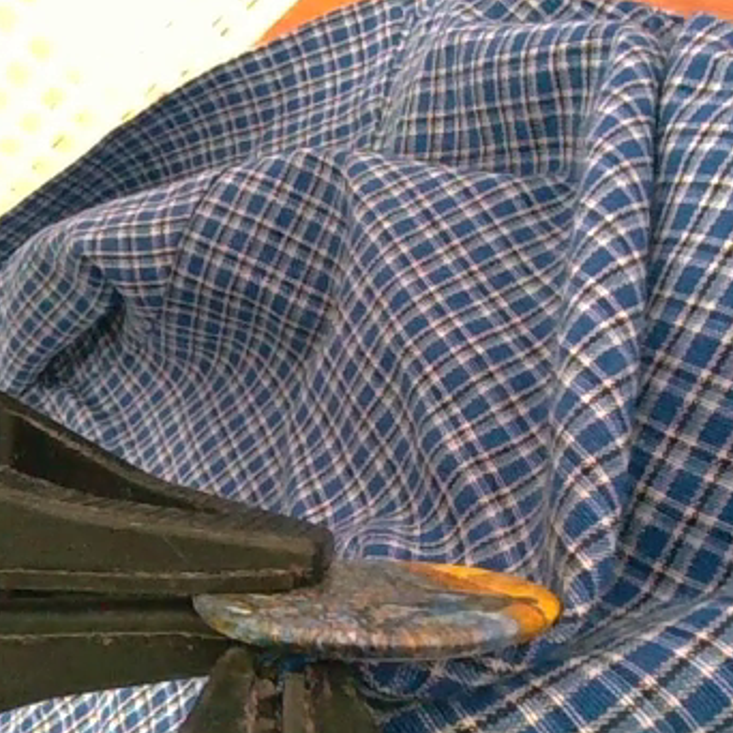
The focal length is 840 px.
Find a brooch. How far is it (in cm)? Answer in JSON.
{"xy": [384, 607], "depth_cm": 10.0}
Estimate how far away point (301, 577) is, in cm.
10.4
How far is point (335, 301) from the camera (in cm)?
18.2
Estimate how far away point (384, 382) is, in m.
0.162
